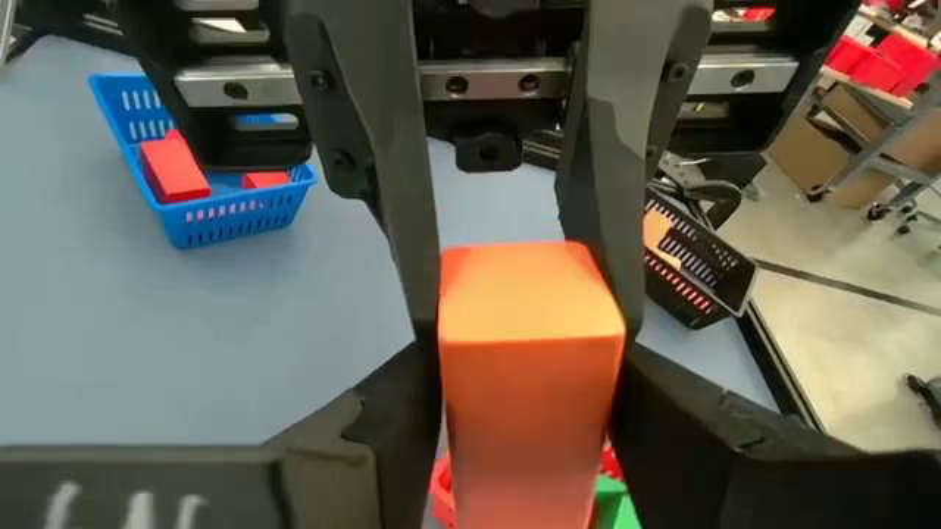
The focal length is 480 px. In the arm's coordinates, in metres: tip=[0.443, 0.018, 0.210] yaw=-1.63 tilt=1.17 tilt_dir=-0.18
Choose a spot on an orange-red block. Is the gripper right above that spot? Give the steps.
Orange-red block: pixel (531, 322)
Where the gripper would land: (517, 347)
Offset right in the image ≈ -0.008 m, after correcting for the viewing angle (in raw pixels, the point is right of the landing spot)
Offset up in the image ≈ -0.015 m, after correcting for the viewing angle (in raw pixels, the point is above the landing spot)
Image right, in the arm's axes = (cos(yaw), sin(yaw)) = (cos(-1.63), sin(-1.63)) = (-0.059, -0.998)
Image up, in the arm's axes = (-sin(yaw), cos(yaw)) = (0.998, -0.059)
Move = offset right * image right + offset up * image up = -0.008 * (-0.059, -0.998) + (-0.015) * (0.998, -0.059) = (-0.014, 0.009) m
New position = tip + move = (0.443, 0.018) + (-0.014, 0.009) = (0.429, 0.027) m
Distance to move = sqrt((-0.014)^2 + 0.009^2) = 0.017 m
Lined up (within 0.02 m)? 0.017 < 0.02, so yes
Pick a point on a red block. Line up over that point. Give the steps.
Red block: pixel (178, 182)
Where the gripper would land: (517, 347)
Offset right in the image ≈ -0.181 m
Offset up in the image ≈ 0.215 m
Image right, in the arm's axes = (cos(yaw), sin(yaw)) = (cos(-1.63), sin(-1.63)) = (-0.059, -0.998)
Image up, in the arm's axes = (-sin(yaw), cos(yaw)) = (0.998, -0.059)
Move = offset right * image right + offset up * image up = -0.181 * (-0.059, -0.998) + 0.215 * (0.998, -0.059) = (0.225, 0.168) m
New position = tip + move = (0.443, 0.018) + (0.225, 0.168) = (0.668, 0.186) m
Distance to move = sqrt(0.225^2 + 0.168^2) = 0.281 m
Lined up before the move (within 0.02 m)? 0.281 >= 0.02, so no
